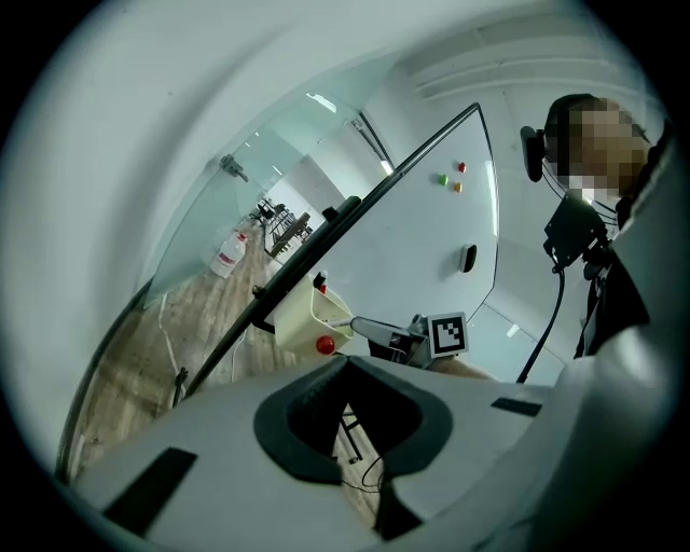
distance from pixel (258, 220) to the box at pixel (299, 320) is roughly 4.09 m
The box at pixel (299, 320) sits 0.24 m from the camera.
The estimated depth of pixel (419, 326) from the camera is 0.25 m.
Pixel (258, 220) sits 3.54 m from the camera.
